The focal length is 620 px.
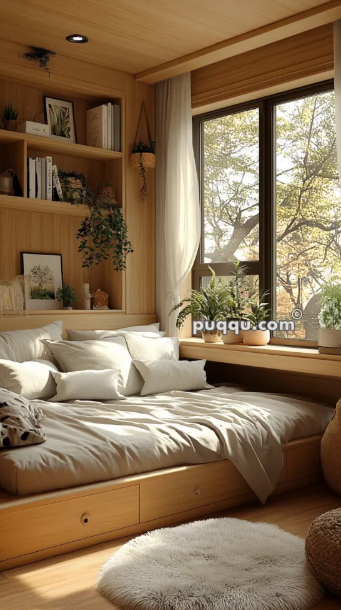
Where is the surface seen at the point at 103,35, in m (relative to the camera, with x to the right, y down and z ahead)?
(-0.43, -1.73, 3.99)

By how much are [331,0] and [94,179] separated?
216 centimetres

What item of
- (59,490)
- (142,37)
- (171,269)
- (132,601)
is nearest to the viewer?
(132,601)

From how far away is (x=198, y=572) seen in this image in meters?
2.37

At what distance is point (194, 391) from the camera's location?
4122 millimetres

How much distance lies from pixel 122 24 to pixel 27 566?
308cm

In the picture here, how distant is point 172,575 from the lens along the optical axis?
7.70 ft

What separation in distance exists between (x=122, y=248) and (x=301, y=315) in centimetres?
140

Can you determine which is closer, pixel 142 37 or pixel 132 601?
pixel 132 601

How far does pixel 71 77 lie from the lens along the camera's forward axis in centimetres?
439

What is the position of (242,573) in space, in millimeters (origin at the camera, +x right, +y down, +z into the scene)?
(273, 1022, 2383)

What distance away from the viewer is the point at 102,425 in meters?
3.14

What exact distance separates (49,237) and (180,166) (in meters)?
1.12

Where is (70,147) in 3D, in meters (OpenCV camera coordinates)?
(-0.71, -1.11, 4.39)

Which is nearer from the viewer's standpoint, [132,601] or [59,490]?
[132,601]

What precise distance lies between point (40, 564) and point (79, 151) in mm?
2928

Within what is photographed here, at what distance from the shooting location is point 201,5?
140 inches

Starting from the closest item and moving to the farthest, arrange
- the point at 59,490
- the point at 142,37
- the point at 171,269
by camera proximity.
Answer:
the point at 59,490
the point at 142,37
the point at 171,269

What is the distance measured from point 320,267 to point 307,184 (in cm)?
57

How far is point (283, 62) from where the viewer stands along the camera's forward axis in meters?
4.04

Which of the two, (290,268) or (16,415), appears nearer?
(16,415)

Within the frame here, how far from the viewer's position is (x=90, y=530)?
2705 millimetres

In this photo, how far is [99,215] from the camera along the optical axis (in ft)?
14.9
